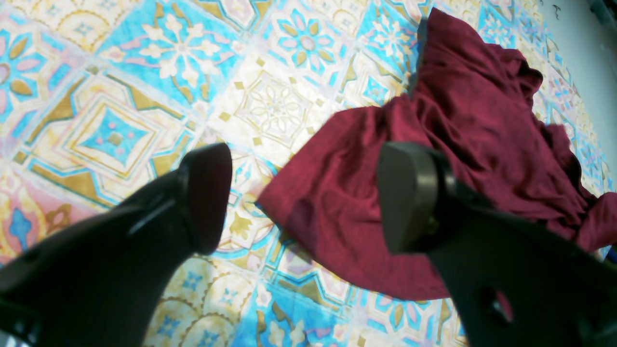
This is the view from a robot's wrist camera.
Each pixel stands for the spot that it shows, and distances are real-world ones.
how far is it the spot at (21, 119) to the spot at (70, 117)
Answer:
1 in
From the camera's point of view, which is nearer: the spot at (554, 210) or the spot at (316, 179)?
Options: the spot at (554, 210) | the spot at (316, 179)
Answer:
the spot at (316, 179)
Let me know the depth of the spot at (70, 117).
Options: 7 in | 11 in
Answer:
7 in
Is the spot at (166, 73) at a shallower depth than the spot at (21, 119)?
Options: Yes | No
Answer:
No
